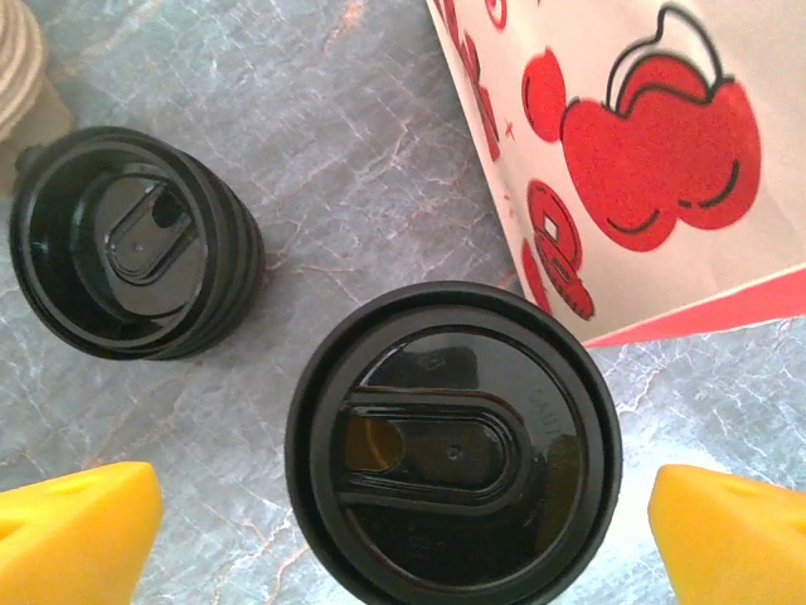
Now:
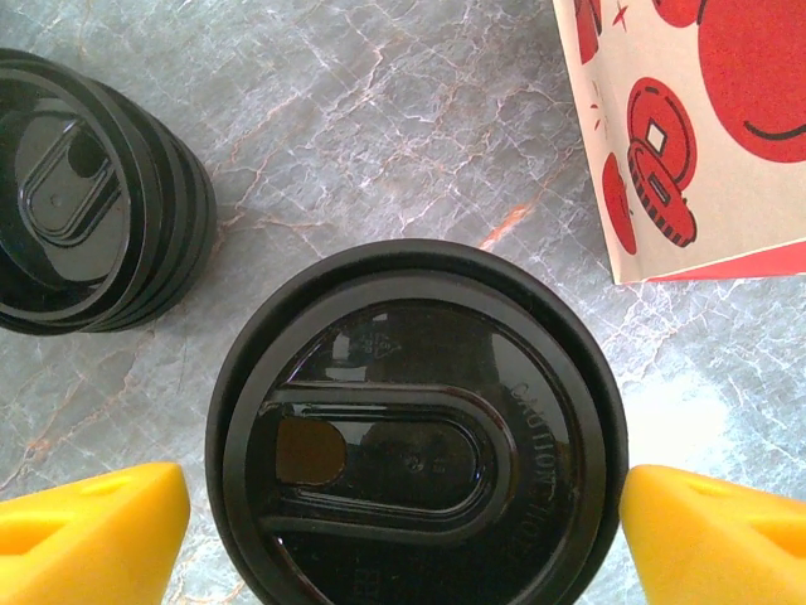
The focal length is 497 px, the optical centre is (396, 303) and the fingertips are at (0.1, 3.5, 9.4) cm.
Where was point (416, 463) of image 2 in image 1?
[457, 452]
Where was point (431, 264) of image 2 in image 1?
[465, 300]
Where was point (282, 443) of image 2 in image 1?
[351, 437]
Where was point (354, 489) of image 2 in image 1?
[408, 474]
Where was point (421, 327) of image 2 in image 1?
[462, 346]
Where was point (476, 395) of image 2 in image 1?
[503, 398]
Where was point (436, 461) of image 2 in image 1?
[472, 451]
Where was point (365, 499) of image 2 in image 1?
[416, 482]
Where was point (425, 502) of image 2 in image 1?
[464, 483]
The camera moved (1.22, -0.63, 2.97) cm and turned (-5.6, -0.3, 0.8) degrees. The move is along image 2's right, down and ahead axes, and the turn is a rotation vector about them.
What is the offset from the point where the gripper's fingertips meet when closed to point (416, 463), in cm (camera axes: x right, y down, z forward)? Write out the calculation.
Match in image 1: (457, 452)
Lens distortion: small
With the camera's turn undone = (457, 452) rotated by (5.6, 0.3, -0.8) degrees = (460, 400)
Disparity in y = 400 - 463 = -63 px
Pixels from centre = 400 - 303 = 97 px
Depth = (focal length * move down - pixels from centre * move ahead) / disparity = (497 * (-0.63) - 97 * 2.97) / (-63) = (-313.11 - 288.09) / (-63) = -601.2 / (-63) = 9.5 cm
Right of the camera = (x - centre x) * depth / focal length = (416 - 396) * 9.5 / 497 = 0.4 cm
Down from the camera = (y - centre y) * depth / focal length = (463 - 303) * 9.5 / 497 = 3.1 cm
Offset = (right, down, depth) - fingertips = (0.4, 3.1, 9.5) - (0.1, 3.5, 9.4) = (0.3, -0.4, 0.1) cm
Would the fingertips close on that exact spot? yes
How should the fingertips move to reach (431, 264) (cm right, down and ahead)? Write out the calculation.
Match in image 1: (465, 300)
Lens distortion: small
With the camera's turn undone = (465, 300) rotated by (5.6, 0.3, -0.8) degrees = (468, 250)
Disparity in x = 468 - 431 = 37 px
Pixels from centre = 468 - 396 = 72 px
Depth = (focal length * move right - pixels from centre * move ahead) / disparity = (497 * 1.22 - 72 * 2.97) / 37 = (606.34 - 213.84) / 37 = 392.5 / 37 = 10.6 cm
Right of the camera = (x - centre x) * depth / focal length = (431 - 396) * 10.6 / 497 = 0.7 cm
Down from the camera = (y - centre y) * depth / focal length = (264 - 303) * 10.6 / 497 = -0.8 cm
Offset = (right, down, depth) - fingertips = (0.7, -0.8, 10.6) - (0.1, 3.5, 9.4) = (0.6, -4.3, 1.2) cm
Would the fingertips close on that exact spot? no
